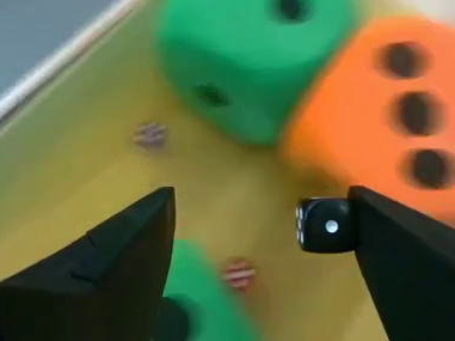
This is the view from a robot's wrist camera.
Along the horizontal axis, does the orange die @ 418,122 sit right of the gripper?
Options: Yes | No
Yes
Toward the orange die @ 418,122 in the image: is the green die @ 262,10 moved up or down?
Options: up | down
down
Which way along the image's horizontal axis does the orange die @ 418,122 need to go to meet the green die @ 262,10? Reply with left or right.
Options: right | left
left
